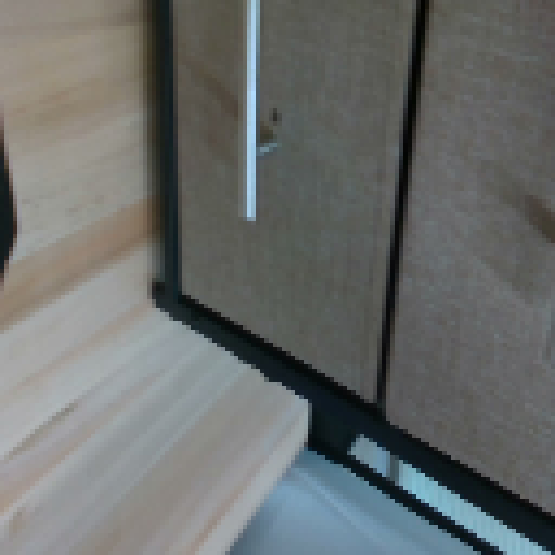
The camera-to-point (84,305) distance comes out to 45.6 cm.
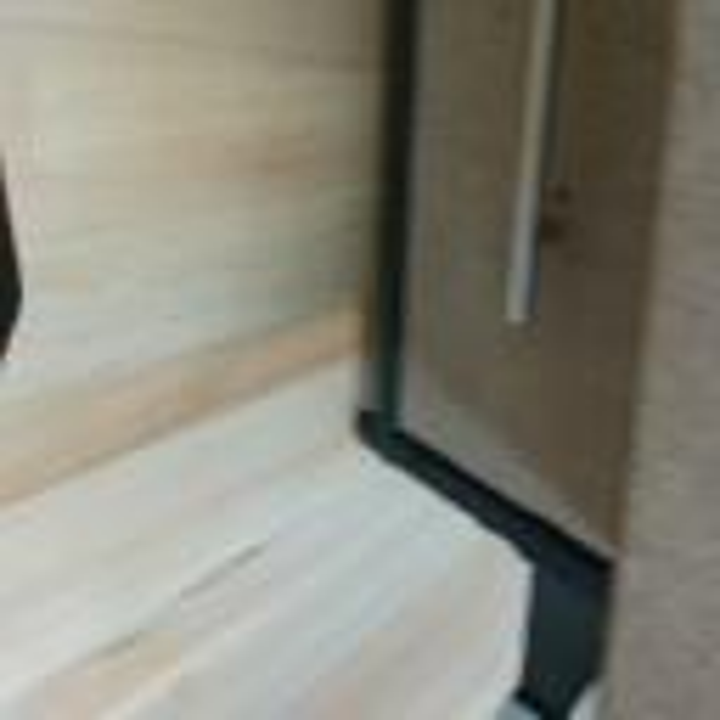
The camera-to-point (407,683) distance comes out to 63.1 cm.
